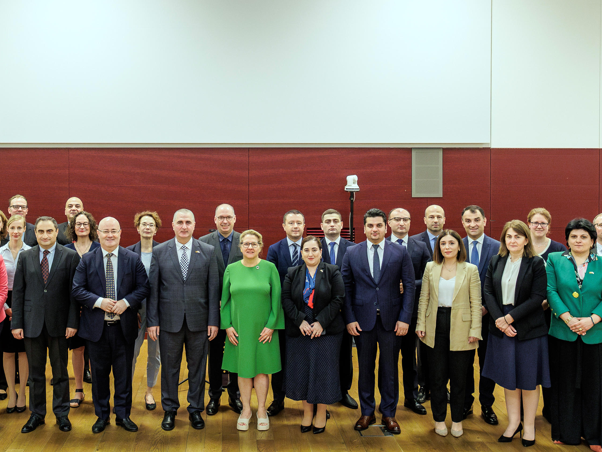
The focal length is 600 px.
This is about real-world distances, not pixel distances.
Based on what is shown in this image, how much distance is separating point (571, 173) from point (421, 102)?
7.22 ft

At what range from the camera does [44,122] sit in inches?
293

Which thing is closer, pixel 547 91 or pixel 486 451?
pixel 486 451

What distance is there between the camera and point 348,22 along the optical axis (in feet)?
26.3

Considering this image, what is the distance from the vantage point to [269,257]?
5.12m

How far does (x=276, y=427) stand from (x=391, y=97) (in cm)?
491

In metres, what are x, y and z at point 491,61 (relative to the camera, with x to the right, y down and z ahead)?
(2.46, -2.17, 8.26)

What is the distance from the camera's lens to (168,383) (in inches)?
181

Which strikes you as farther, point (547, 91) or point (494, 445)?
point (547, 91)

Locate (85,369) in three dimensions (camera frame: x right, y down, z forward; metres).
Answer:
(-2.14, 1.43, 5.75)

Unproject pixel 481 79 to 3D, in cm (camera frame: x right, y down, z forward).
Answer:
(234, -194, 824)

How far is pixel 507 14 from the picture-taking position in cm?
828

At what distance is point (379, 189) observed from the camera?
8.13 meters

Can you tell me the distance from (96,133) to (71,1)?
69.0 inches

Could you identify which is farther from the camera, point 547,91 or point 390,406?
point 547,91

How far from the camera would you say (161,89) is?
766 cm

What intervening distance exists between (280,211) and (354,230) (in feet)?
3.36

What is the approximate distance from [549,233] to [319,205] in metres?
3.07

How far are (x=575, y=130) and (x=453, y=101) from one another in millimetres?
1656

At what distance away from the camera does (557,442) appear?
460cm

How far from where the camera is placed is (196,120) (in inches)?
305
